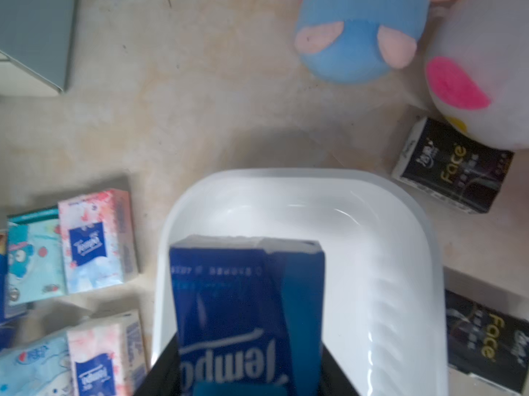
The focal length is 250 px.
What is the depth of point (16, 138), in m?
0.253
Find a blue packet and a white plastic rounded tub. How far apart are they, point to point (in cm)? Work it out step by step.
Blue packet: pixel (245, 310), depth ~ 6.3 cm
White plastic rounded tub: pixel (384, 327), depth ~ 19.3 cm
Offset across the image ~ 13.2 cm
Depth offset = 19.3 - 6.3 = 13.0 cm
Straight-line distance = sqrt(offset across the image**2 + depth offset**2) = sqrt(13.2**2 + 13.0**2) = 18.5 cm
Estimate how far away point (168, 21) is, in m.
0.241
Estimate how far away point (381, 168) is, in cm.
20.4
